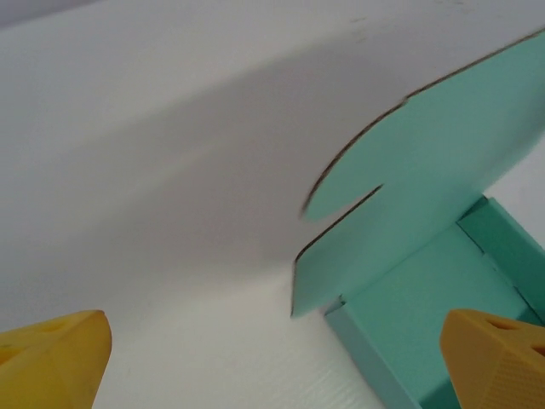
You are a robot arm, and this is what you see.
Q1. By how much does the camera's distance to the surface at column 476, row 54 exceed its distance to the surface at column 228, row 196?
A1. 10.8 centimeters

Q2. Looking at this photo, is the surface at column 70, row 342 farther from the camera than the surface at column 157, row 165? Answer yes or no.
A2. No

Q3. So how far away from us is the surface at column 513, row 289 in this picture?
A3. 26.0 centimeters

Q4. Q: distance between the surface at column 157, row 165 and the surface at column 464, row 312?
A4. 23.5 centimeters

Q5. So how far is the surface at column 513, row 289 from the surface at column 228, row 196?
A5. 23.5 centimeters

Q6. Quick one: depth of the surface at column 464, row 312?
A6. 8.5 centimeters

Q7. Depth to the surface at column 469, row 362, please.
A7. 8.2 centimeters

